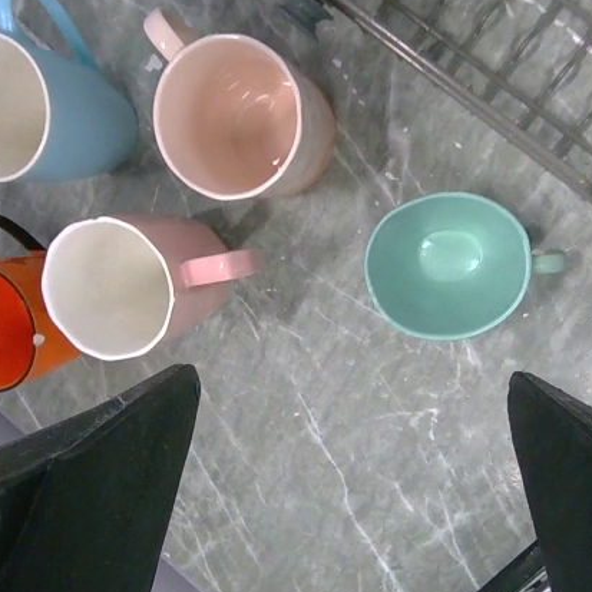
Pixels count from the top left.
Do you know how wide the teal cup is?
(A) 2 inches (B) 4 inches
(B) 4 inches

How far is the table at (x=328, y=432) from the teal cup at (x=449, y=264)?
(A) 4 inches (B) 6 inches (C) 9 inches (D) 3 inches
(B) 6 inches

